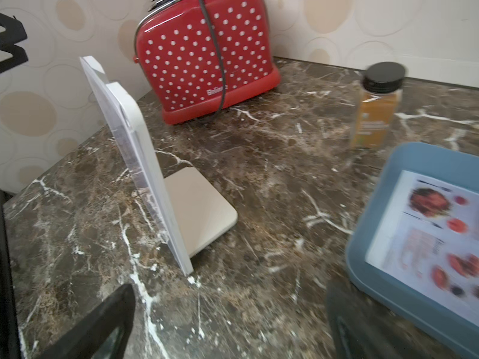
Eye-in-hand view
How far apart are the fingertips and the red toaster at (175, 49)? 38.0 centimeters
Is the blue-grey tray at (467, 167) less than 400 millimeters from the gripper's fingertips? yes
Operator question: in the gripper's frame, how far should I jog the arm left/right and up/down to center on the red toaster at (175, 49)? left 9.8 centimeters, up 12.0 centimeters
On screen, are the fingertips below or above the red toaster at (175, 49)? below
